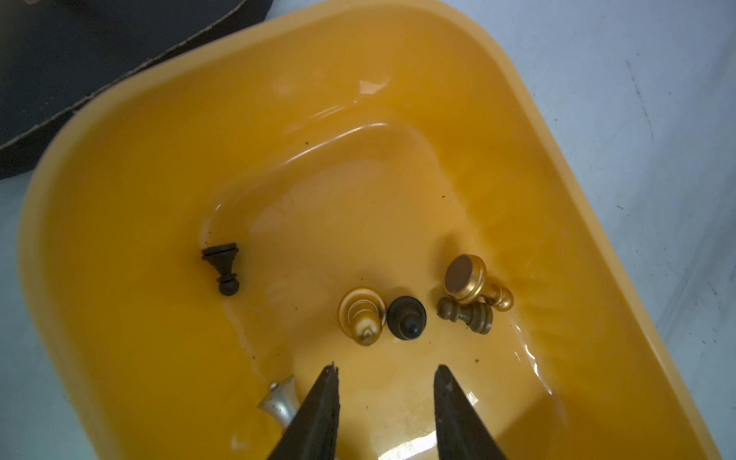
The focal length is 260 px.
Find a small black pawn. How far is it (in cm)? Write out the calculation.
Pixel: (218, 254)
Endpoints: (218, 246), (228, 296)
Apparent size = √((228 - 218)² + (296 - 246)²) = 51 px
Actual size ≈ 2.2 cm
Distance from the camera = focal length × actual size / apparent size = 260 × 2.2 / 51 = 11.2 cm
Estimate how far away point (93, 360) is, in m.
0.07
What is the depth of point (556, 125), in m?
0.17
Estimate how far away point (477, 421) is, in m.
0.07
